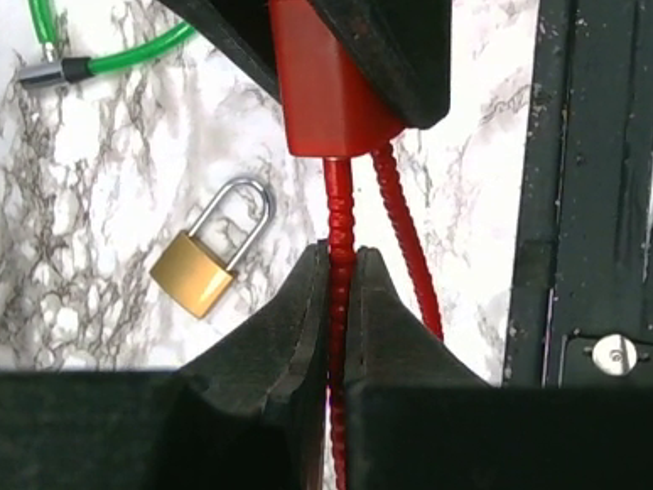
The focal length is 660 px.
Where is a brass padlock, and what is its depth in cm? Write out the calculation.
Location: (188, 269)
Endpoints: (172, 298), (263, 185)
Span in pixels = √((263 − 172)² + (298 − 185)²) = 145 px
Actual span ≈ 11.3 cm
Distance from the camera = focal length × actual span ÷ span in pixels = 660 × 11.3 ÷ 145 = 51.4 cm
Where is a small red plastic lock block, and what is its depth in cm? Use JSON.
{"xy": [333, 114], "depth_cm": 12.2}
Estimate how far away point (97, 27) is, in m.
0.534
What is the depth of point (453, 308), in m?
0.493
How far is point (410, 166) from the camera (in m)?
0.493
